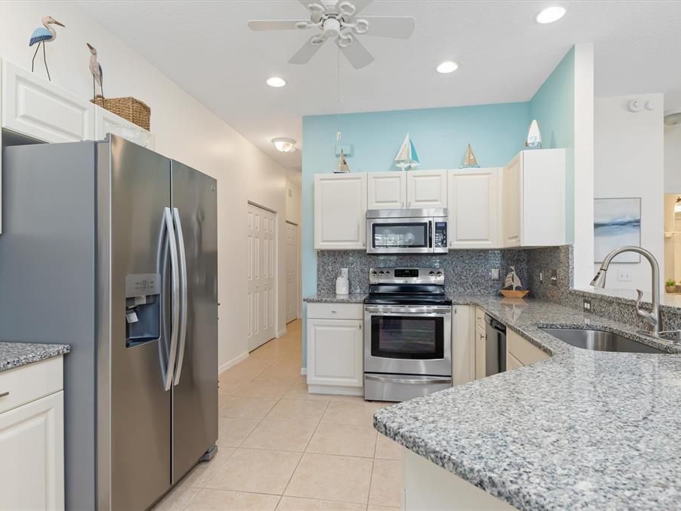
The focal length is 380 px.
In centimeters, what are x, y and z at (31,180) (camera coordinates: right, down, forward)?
(-132, -32, 161)

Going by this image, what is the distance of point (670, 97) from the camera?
3496 mm

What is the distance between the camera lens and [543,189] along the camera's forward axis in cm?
283

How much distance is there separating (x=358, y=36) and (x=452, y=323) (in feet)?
7.56

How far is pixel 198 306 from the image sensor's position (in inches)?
83.2

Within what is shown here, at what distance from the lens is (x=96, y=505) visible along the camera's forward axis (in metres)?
1.53

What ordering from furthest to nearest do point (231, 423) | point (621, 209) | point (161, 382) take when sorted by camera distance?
point (621, 209) → point (231, 423) → point (161, 382)

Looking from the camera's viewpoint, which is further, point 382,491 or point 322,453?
point 322,453

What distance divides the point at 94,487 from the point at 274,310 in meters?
4.23

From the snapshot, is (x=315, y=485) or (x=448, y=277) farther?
(x=448, y=277)

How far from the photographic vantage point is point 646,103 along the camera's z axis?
11.1 feet

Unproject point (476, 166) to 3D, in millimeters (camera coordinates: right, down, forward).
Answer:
(1308, -851, 3589)

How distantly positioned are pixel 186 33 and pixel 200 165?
130 cm

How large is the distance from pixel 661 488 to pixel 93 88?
10.1ft

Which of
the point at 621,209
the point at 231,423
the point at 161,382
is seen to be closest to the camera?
the point at 161,382

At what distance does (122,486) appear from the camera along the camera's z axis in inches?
62.5

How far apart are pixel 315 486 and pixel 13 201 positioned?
6.55 feet

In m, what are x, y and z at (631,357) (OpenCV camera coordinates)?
(1.00, 0.35, 1.27)

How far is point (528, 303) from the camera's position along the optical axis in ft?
9.72

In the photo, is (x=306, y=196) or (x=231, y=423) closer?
(x=231, y=423)

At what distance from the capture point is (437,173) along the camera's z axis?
3443 mm

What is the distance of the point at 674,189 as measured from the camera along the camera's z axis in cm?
416

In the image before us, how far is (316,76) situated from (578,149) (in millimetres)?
2061
